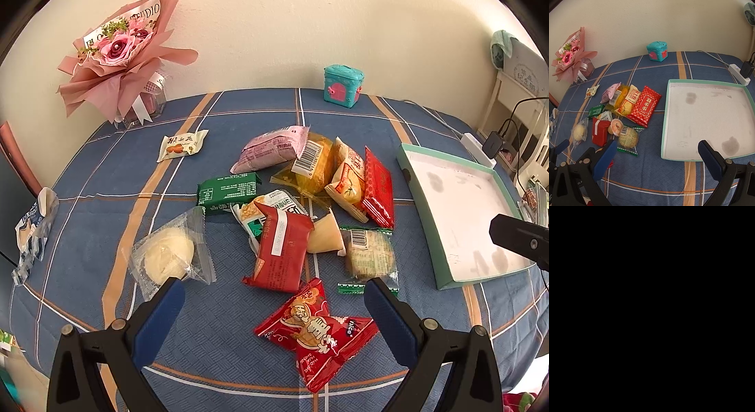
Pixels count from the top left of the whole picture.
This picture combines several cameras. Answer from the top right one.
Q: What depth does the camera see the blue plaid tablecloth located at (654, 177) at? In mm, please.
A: 170 millimetres.
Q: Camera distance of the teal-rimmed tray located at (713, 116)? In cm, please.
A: 22.5 centimetres.
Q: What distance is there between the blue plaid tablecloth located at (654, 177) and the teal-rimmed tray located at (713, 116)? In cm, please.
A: 21.4 centimetres.
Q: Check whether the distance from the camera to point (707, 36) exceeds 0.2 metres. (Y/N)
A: Y.
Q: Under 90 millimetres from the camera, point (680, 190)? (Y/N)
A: N.
